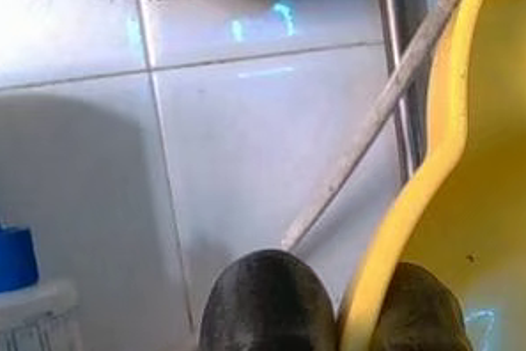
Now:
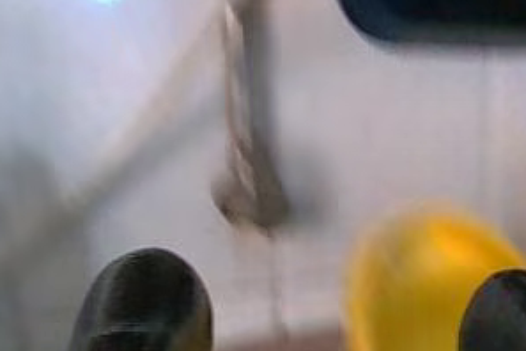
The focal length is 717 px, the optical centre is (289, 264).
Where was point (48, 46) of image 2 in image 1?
[226, 139]
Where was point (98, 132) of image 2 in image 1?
[274, 215]
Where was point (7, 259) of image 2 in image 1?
[194, 342]
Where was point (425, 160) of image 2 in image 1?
out of view
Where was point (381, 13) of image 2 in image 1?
out of view
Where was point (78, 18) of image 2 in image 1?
[253, 110]
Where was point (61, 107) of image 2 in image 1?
[239, 194]
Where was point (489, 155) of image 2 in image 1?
out of view
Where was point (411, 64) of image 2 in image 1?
out of view
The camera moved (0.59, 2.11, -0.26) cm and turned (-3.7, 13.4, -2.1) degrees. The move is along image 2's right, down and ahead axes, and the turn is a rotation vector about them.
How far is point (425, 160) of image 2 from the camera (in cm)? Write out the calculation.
Match in image 1: out of view, so can't triangulate
Depth by eye ≈ 57.8 cm
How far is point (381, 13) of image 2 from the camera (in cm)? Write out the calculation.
Match in image 1: out of view, so can't triangulate
Depth by eye ≈ 51.0 cm
